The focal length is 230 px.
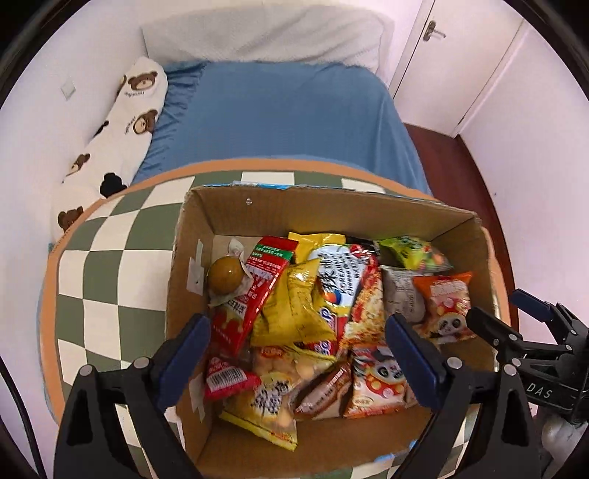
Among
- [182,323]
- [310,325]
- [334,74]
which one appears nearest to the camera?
[182,323]

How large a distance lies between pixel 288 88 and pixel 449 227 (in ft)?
3.377

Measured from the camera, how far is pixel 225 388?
17.6 cm

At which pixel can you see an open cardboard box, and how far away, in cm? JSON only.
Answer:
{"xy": [324, 210], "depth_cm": 21.8}

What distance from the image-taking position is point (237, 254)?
0.246 metres

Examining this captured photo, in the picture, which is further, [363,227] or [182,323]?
[363,227]

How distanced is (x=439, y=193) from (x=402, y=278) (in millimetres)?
1518

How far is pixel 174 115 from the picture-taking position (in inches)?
31.79

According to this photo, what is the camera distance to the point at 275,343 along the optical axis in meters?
0.210

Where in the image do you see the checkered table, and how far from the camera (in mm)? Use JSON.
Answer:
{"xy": [110, 251], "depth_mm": 238}

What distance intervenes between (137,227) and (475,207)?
2.056 metres

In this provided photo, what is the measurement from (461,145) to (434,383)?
8.087 ft

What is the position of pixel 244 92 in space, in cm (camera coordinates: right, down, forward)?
(-25.0, -76.5, 87.9)

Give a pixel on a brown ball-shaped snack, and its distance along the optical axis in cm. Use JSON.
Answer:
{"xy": [225, 275], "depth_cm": 22.5}

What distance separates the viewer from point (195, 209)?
18.6 cm

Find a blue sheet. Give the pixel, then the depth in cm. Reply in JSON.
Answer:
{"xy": [280, 111], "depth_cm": 85.1}

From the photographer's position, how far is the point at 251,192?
0.183 meters

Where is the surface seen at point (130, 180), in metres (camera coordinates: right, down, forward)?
(-0.648, -0.274, 0.677)

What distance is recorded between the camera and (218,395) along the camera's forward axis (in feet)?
0.557

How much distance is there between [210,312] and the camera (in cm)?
23.6

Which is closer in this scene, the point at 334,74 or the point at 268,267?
the point at 268,267

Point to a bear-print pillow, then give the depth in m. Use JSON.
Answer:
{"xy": [125, 122], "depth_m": 0.683}

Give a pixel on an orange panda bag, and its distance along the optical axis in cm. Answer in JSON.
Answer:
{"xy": [447, 310], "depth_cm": 21.4}
